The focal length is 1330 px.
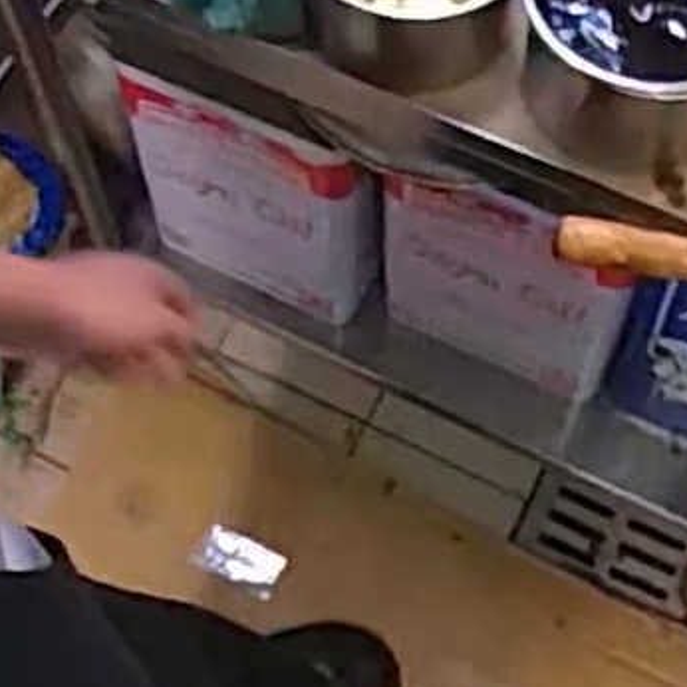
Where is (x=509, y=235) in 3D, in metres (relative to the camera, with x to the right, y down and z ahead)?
(0.138, -0.091, 1.114)

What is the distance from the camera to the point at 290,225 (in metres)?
1.21

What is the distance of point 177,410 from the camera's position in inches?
61.78

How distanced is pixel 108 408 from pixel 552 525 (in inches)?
20.64

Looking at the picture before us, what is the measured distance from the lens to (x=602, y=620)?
147.2 centimetres

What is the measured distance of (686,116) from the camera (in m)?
0.83

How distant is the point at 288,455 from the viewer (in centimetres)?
156.0

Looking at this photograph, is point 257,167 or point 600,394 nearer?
point 257,167

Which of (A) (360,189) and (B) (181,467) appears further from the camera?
(B) (181,467)

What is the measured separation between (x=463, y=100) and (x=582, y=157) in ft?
0.30

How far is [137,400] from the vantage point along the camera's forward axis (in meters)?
1.57

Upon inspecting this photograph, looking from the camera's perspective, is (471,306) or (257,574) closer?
(471,306)

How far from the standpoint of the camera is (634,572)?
1.49 meters

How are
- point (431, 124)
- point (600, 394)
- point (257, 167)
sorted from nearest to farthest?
point (431, 124)
point (257, 167)
point (600, 394)

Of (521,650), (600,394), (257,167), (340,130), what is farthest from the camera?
(521,650)

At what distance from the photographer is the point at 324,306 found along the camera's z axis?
4.389 feet

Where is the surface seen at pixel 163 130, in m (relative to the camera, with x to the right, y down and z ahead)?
(-0.160, -0.189, 1.163)

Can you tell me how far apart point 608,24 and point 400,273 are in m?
0.50

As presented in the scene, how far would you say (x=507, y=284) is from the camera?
1182mm

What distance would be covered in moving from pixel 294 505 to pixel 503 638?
0.891ft

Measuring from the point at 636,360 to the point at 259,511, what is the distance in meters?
0.52

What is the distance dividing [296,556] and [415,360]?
1.018ft

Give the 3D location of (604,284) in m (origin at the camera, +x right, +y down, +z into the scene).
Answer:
(0.213, -0.049, 1.097)
